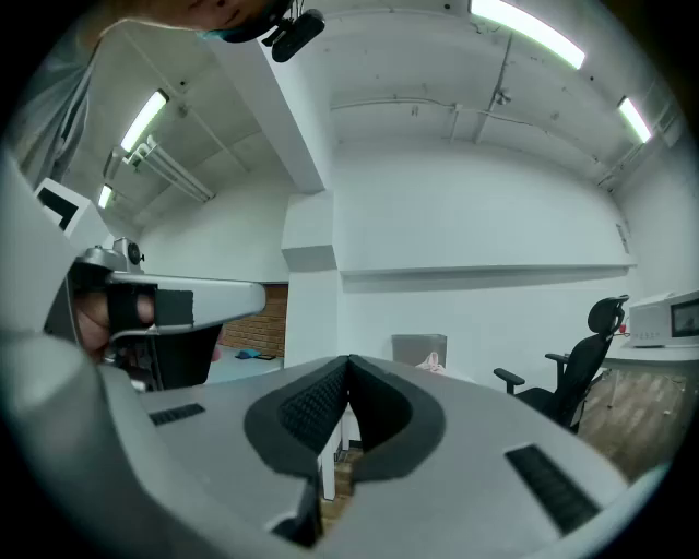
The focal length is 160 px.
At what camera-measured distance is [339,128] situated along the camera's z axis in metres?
1.477

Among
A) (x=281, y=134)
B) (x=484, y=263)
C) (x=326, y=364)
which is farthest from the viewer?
(x=484, y=263)

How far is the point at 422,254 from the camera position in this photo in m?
1.150

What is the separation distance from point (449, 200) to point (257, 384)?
1.639 metres

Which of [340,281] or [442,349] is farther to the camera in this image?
[340,281]

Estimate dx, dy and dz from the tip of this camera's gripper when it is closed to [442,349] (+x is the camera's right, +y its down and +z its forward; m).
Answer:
(0.590, 0.392, 0.793)

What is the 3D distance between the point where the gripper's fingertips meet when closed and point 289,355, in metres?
1.214

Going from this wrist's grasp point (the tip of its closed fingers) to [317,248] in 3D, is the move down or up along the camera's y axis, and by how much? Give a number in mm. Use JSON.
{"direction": "up", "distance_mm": 263}

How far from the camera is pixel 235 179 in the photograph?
6.320 feet

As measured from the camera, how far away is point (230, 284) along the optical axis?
0.313ft

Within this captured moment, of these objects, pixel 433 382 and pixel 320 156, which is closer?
pixel 433 382

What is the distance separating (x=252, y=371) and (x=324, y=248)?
36.69 inches

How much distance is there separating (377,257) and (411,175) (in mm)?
906

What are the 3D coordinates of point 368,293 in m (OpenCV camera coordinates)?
(0.158, 0.119, 1.315)

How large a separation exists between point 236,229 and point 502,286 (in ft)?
8.899

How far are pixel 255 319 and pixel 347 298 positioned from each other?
945 millimetres

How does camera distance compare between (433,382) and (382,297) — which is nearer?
(433,382)

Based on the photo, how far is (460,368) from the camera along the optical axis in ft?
3.413

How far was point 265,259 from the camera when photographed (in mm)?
1432

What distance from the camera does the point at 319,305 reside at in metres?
1.172

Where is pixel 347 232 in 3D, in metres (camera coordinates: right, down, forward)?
(-0.009, -0.374, 1.301)

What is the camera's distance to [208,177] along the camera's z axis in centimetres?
182.7

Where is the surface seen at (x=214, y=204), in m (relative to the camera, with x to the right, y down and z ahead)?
(-1.932, -1.062, 1.873)

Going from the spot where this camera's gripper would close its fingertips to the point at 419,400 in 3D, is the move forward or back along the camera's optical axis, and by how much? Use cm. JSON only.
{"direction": "back", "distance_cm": 5.1}

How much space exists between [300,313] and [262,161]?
82.13 inches

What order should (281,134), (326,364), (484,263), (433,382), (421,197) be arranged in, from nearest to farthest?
(433,382) → (326,364) → (281,134) → (484,263) → (421,197)

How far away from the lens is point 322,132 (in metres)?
1.130
